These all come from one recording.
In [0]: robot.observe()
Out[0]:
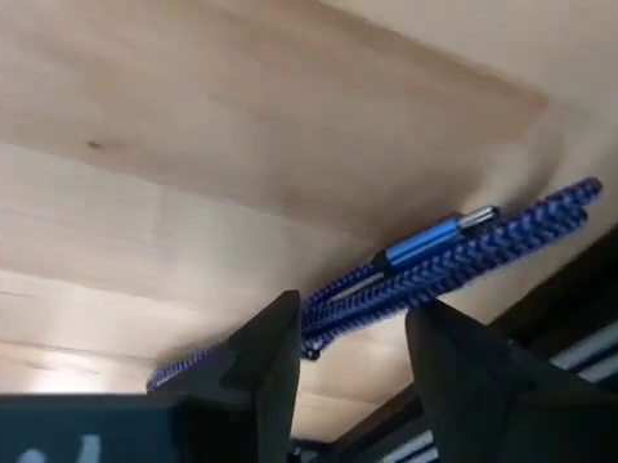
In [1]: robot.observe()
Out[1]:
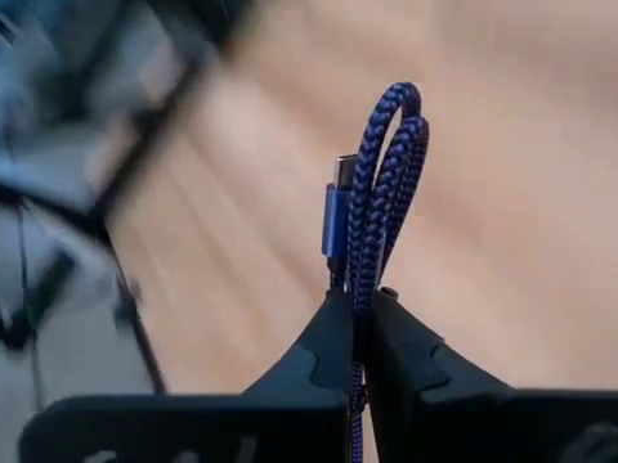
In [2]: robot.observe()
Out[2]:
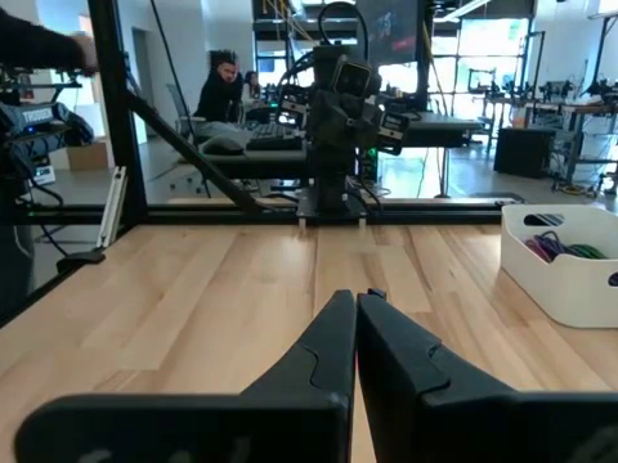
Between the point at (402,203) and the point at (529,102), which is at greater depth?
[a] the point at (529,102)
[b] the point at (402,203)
a
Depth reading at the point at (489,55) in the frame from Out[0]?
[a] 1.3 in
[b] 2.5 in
b
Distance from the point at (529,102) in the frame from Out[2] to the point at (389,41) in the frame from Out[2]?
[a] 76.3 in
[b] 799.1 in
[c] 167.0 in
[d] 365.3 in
c
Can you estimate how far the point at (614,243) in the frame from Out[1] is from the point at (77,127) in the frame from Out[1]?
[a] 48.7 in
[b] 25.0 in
b
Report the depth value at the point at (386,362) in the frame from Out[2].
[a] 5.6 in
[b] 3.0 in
b
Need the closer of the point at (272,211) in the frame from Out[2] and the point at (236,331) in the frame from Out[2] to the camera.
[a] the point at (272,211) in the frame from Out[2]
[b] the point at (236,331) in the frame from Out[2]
b
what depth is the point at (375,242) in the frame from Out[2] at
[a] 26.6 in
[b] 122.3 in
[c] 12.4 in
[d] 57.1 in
a
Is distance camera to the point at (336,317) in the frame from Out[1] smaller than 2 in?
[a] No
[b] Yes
a
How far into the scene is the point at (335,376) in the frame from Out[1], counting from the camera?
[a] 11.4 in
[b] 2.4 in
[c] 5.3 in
b
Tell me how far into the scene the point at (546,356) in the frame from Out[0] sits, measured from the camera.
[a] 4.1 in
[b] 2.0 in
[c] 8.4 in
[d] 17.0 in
a
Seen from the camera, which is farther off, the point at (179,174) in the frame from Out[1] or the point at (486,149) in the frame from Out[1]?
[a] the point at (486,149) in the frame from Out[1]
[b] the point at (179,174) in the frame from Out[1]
b
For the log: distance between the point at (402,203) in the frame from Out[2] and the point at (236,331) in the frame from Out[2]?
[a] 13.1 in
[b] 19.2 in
b
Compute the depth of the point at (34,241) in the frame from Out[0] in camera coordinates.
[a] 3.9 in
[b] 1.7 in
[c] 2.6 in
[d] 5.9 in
a
